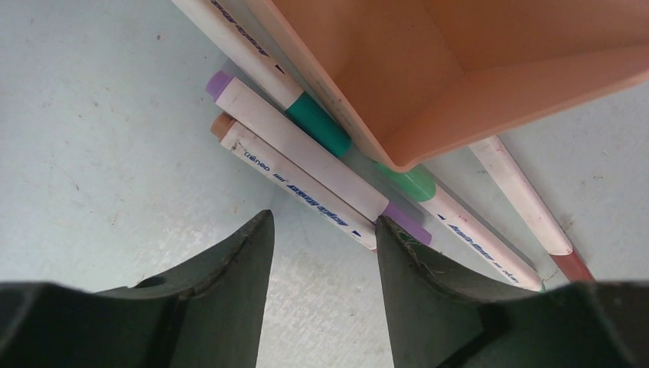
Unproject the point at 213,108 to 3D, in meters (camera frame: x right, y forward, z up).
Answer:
(-0.048, 0.140, 0.033)

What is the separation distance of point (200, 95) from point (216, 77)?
0.050 feet

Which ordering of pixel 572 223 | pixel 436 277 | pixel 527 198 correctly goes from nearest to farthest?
pixel 436 277
pixel 527 198
pixel 572 223

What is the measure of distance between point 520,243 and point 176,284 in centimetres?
17.8

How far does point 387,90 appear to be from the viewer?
5.82 inches

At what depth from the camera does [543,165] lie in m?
0.173

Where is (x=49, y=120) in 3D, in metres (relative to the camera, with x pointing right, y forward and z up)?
(-0.112, 0.131, 0.026)

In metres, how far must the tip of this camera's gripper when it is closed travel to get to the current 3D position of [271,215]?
0.024

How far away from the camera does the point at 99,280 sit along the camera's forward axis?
5.88 inches

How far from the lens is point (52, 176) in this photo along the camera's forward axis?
0.447 feet

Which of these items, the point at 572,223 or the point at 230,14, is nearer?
the point at 230,14

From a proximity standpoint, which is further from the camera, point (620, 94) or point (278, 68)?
point (620, 94)

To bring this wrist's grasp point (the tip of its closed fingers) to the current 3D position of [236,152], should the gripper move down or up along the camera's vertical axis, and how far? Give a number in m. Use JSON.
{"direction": "up", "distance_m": 0.031}

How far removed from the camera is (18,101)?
128 millimetres

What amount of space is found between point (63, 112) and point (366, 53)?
12.7 cm

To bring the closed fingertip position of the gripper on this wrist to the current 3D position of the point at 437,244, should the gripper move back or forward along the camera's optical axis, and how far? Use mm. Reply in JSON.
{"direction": "forward", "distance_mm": 24}

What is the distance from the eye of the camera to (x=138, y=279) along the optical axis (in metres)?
0.152

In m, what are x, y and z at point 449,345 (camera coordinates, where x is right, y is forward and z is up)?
(0.024, 0.062, -0.031)

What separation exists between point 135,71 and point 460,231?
6.41 inches

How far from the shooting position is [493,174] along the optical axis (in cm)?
16.3

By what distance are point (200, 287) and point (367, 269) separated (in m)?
0.111

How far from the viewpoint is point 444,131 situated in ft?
0.381

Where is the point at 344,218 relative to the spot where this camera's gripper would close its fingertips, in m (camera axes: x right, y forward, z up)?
(0.010, 0.003, 0.002)

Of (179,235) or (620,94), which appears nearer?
(179,235)

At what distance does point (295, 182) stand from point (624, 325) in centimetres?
12.1

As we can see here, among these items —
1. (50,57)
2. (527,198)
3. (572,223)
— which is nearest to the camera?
(50,57)

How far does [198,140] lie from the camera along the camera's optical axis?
14.2 cm
